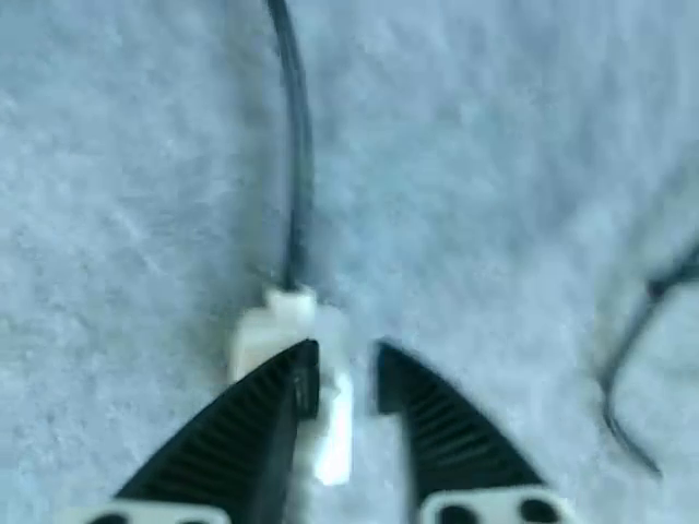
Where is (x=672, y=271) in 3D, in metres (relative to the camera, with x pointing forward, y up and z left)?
(0.140, -0.003, -0.088)

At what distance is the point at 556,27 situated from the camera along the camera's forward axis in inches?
4.52

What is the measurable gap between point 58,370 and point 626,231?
161 mm

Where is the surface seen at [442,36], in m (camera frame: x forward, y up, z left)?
(0.114, 0.052, -0.018)

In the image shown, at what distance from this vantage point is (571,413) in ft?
0.514

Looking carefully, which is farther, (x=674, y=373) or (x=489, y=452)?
(x=674, y=373)

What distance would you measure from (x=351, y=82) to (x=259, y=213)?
0.129ft

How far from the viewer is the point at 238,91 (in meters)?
0.114

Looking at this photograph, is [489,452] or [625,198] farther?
[625,198]

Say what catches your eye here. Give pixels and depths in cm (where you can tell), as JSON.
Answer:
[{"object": "thin black cord", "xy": [293, 142]}, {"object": "small white two-prong plug", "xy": [268, 328], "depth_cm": 13.6}]

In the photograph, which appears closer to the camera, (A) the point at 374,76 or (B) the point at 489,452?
(B) the point at 489,452

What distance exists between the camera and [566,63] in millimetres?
118

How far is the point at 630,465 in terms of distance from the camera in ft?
0.547

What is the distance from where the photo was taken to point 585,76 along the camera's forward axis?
0.119 meters

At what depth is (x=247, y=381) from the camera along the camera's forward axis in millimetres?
108

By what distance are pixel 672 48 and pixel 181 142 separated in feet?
0.393

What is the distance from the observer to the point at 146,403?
14.4cm
